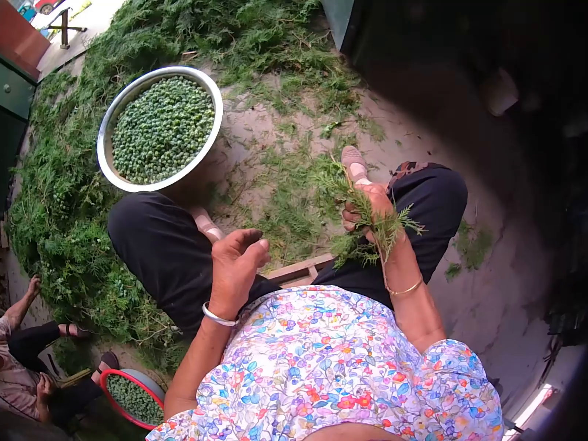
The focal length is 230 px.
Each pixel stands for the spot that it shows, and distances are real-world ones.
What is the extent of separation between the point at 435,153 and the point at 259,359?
3.318ft

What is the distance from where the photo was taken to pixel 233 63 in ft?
2.297

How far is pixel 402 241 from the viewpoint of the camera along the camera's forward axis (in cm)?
31.4

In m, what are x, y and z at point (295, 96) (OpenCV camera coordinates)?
(0.015, -0.464, 0.763)

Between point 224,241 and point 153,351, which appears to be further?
point 153,351

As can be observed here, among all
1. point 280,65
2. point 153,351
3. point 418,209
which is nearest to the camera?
point 418,209

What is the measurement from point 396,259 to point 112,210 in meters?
0.454

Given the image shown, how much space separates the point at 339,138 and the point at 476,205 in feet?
2.470

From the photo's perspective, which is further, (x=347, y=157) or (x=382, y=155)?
(x=382, y=155)

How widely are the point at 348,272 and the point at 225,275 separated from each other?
23.9 cm

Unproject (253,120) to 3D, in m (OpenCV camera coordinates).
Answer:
(-0.140, -0.356, 0.744)

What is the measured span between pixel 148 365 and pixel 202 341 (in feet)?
2.419

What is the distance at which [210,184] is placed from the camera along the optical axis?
2.401 ft

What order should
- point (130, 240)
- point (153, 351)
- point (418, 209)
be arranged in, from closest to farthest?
1. point (130, 240)
2. point (418, 209)
3. point (153, 351)

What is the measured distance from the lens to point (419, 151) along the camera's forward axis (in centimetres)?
82.1

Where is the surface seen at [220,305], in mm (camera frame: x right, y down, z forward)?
(-94, 112, 270)

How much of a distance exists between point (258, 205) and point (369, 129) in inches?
20.39

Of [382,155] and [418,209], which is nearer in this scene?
[418,209]

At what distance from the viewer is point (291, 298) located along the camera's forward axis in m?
0.338

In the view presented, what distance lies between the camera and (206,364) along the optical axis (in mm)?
254

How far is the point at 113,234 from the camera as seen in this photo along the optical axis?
0.268 m

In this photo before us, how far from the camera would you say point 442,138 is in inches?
34.12

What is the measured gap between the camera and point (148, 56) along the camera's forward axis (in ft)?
2.294
